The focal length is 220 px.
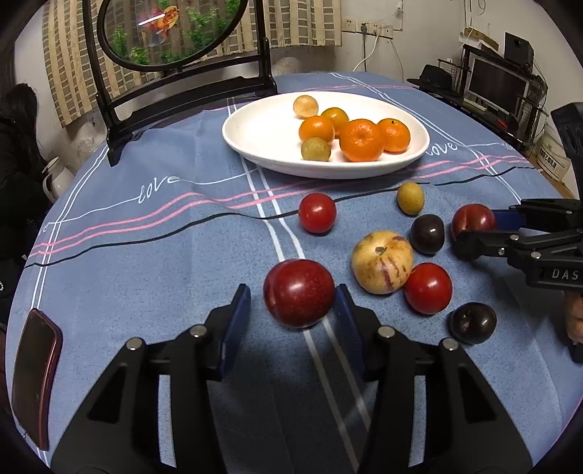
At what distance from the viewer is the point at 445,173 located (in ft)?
0.689

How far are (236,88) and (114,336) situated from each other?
1.479 ft

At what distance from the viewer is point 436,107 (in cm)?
35.8

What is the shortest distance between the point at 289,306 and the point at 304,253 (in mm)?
54

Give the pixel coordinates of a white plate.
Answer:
[255, 145]

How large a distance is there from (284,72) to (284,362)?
3.817ft

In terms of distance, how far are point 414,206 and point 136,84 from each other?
1064mm

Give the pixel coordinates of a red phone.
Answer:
[34,376]

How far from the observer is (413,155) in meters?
0.173

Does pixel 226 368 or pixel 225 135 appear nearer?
pixel 226 368

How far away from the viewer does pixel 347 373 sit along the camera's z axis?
0.099m

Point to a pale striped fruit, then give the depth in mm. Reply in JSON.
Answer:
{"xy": [381, 260], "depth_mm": 116}

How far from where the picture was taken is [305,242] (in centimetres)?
15.6

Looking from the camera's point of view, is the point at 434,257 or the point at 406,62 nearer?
the point at 434,257

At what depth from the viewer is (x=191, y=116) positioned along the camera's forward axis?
14.99 inches

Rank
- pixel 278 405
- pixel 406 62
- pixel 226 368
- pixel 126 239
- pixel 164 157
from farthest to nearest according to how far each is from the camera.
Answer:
1. pixel 406 62
2. pixel 164 157
3. pixel 126 239
4. pixel 278 405
5. pixel 226 368

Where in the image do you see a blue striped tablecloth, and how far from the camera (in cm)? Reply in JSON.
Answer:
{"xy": [145, 255], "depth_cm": 15.9}

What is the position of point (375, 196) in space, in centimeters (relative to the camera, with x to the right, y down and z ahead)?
(7.4, -3.1, 18.7)

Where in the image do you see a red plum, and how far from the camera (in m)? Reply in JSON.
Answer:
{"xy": [298, 291], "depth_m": 0.102}

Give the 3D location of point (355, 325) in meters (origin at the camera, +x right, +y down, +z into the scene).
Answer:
(0.027, 0.039, 0.084)

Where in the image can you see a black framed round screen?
(175,32)

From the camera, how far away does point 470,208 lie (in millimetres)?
128

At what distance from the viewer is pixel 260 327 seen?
0.396 ft
